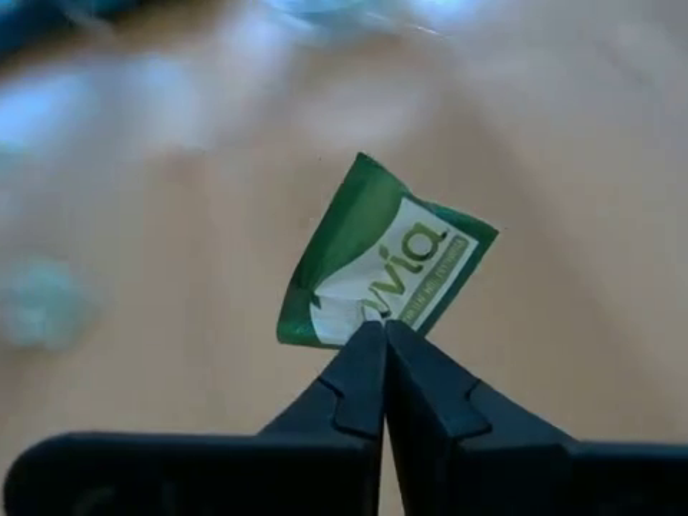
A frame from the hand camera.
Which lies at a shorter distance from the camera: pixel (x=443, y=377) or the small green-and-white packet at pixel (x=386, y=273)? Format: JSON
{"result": "pixel (x=443, y=377)"}
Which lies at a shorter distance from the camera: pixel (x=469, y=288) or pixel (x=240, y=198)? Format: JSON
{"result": "pixel (x=469, y=288)"}
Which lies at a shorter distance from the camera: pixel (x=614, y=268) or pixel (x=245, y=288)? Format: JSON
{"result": "pixel (x=614, y=268)"}
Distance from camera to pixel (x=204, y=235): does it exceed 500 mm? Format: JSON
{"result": false}
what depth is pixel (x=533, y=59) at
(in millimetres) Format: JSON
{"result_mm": 236}
